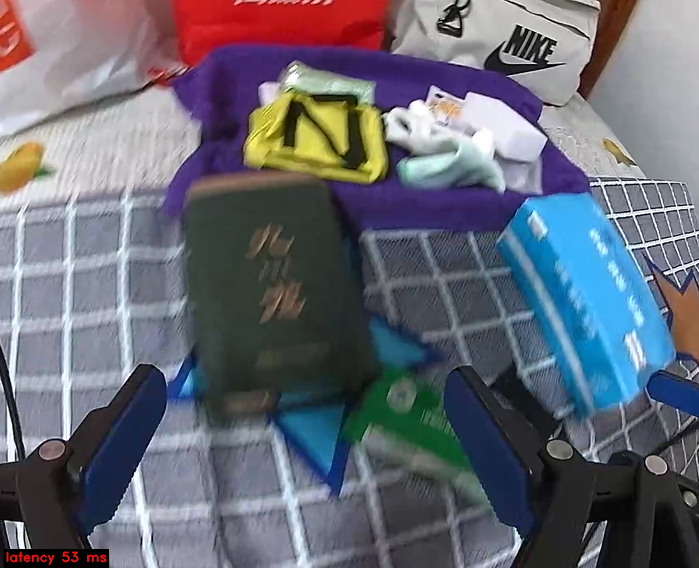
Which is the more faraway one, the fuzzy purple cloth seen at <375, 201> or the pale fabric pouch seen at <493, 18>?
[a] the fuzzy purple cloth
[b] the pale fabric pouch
b
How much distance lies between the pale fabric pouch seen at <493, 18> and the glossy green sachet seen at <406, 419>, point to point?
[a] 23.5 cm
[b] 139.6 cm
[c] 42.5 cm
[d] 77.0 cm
c
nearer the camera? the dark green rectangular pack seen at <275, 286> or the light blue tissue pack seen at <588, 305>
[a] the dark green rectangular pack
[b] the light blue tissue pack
a
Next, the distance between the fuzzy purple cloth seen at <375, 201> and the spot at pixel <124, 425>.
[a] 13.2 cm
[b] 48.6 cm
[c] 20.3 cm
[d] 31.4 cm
c
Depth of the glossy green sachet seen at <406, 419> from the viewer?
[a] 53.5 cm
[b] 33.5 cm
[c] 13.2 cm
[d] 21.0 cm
d
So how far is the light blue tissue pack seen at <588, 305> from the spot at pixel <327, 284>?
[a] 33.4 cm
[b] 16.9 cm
b
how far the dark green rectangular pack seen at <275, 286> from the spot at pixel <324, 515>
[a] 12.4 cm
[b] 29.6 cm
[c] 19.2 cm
a
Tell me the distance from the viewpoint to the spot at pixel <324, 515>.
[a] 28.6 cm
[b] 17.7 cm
b
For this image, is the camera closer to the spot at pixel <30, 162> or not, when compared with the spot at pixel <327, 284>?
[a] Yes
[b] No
b
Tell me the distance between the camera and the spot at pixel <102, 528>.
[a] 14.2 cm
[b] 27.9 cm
a
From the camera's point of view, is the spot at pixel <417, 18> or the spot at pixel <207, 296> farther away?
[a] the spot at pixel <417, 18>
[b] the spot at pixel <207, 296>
a
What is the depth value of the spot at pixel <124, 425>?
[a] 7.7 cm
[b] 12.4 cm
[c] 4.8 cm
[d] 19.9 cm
a
